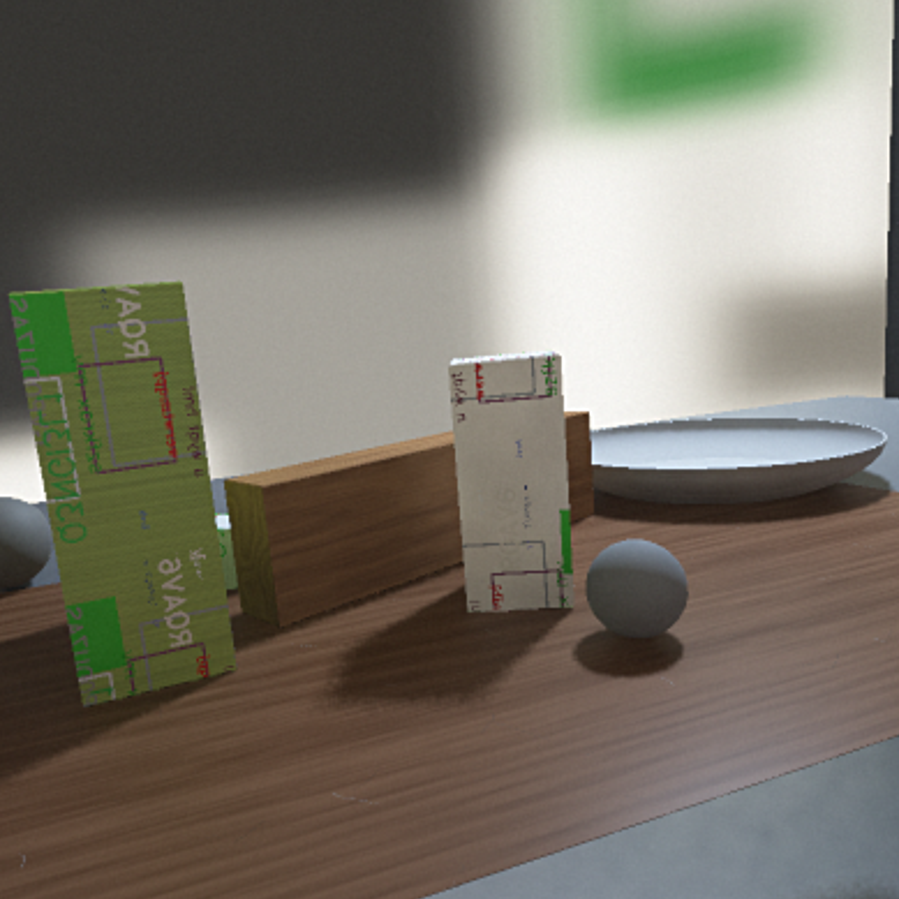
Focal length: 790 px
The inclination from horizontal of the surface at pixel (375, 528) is 90°.
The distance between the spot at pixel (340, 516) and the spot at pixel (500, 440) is 9.0 centimetres.
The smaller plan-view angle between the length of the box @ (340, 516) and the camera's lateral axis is 45°.
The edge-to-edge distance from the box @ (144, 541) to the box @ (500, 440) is 11.0 centimetres.
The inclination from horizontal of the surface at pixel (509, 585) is 90°.
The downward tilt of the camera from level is 9°.
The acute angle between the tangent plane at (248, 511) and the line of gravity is 0°.
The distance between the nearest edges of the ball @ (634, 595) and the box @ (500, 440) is 2.0 centimetres.
